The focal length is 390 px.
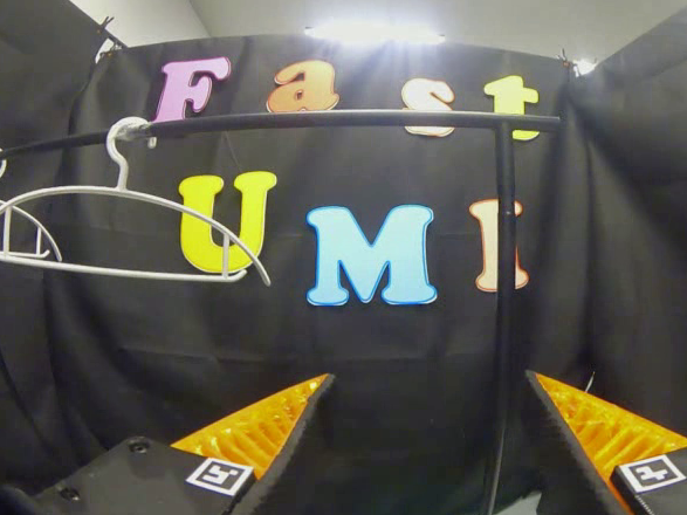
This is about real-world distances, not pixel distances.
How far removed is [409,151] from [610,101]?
0.65m

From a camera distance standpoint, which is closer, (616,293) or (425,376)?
(616,293)

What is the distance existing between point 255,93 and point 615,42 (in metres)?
2.86

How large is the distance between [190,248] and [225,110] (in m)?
0.49

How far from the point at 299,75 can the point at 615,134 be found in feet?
3.27

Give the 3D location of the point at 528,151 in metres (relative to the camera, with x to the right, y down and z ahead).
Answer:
(0.549, -0.361, 0.984)

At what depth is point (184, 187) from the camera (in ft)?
3.40

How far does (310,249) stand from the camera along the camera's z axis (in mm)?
1015

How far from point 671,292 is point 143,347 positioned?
1.36m

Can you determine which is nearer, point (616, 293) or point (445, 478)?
point (616, 293)

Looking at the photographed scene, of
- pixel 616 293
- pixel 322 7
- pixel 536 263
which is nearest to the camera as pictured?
pixel 616 293

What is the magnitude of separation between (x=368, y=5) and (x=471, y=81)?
5.591 feet

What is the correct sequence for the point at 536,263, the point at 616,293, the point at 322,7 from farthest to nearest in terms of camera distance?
1. the point at 322,7
2. the point at 536,263
3. the point at 616,293

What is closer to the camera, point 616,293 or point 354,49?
point 616,293

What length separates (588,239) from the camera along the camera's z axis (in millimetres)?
898

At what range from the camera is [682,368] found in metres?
0.55

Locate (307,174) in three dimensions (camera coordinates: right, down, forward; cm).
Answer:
(-10.9, -26.0, 103.7)

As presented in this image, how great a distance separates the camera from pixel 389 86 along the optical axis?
3.450ft

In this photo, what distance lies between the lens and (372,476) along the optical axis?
38.23 inches

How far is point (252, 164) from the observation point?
1.04 m

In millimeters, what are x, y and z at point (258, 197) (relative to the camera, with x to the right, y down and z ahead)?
(-246, -185, 1027)

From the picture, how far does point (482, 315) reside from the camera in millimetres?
975

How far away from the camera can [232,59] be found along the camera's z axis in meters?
1.08
